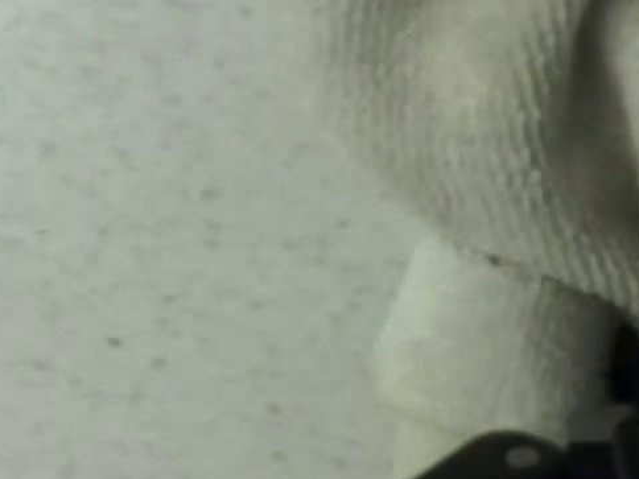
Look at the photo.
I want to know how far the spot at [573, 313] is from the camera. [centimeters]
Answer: 15.0 cm
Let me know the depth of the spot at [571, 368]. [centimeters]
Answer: 15.1 cm
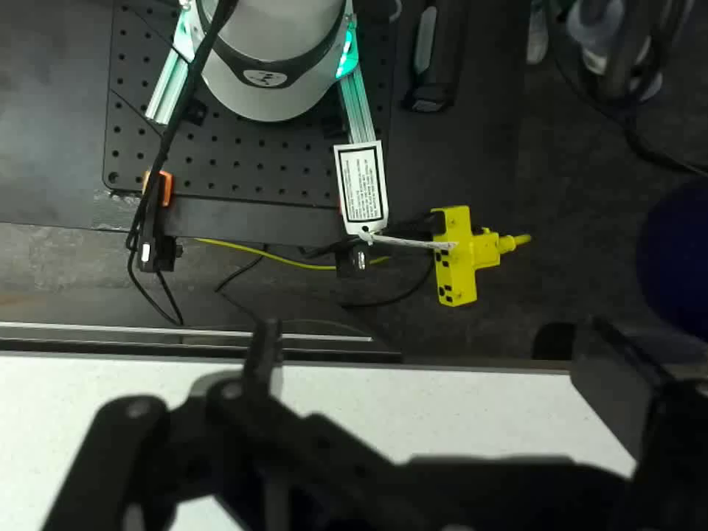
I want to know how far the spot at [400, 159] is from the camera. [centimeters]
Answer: 61.0 cm
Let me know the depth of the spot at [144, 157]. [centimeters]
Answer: 56.5 cm
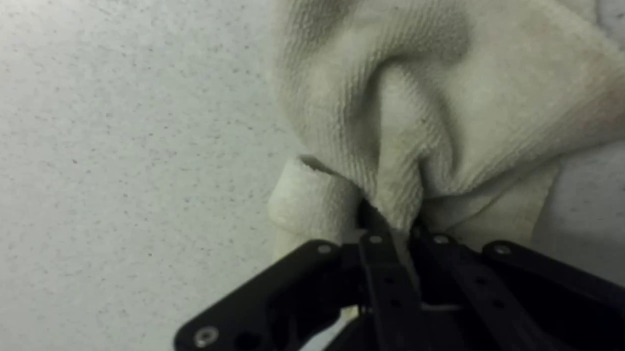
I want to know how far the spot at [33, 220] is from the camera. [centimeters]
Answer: 22.9 cm
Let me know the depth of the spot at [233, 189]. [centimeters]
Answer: 18.8 cm
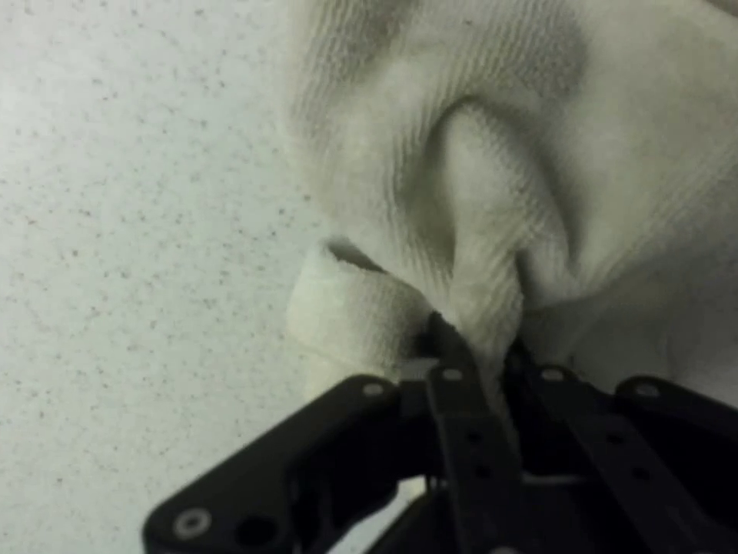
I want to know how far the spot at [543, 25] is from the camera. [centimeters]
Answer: 13.8 cm
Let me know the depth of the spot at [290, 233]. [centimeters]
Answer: 17.5 cm
